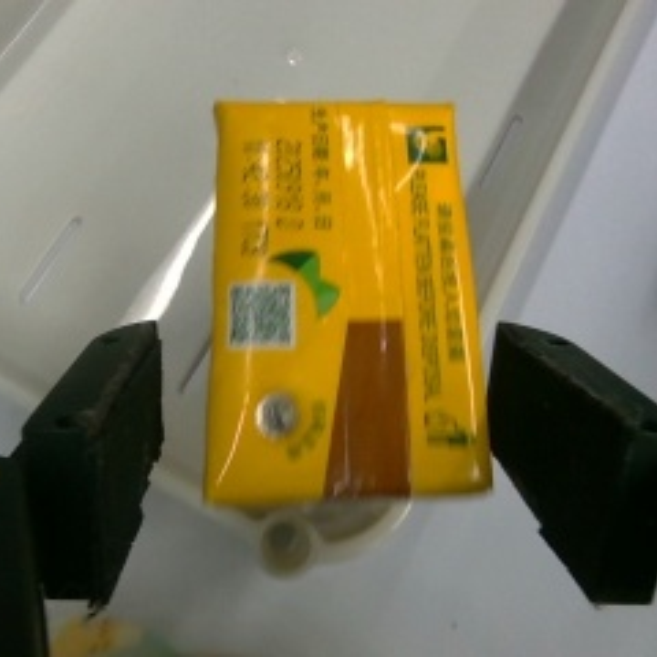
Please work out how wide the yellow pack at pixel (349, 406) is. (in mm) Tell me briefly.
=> For the yellow pack at pixel (349, 406), the width is 43 millimeters.
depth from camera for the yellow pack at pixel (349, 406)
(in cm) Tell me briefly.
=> In this image, the depth of the yellow pack at pixel (349, 406) is roughly 9.4 centimeters.
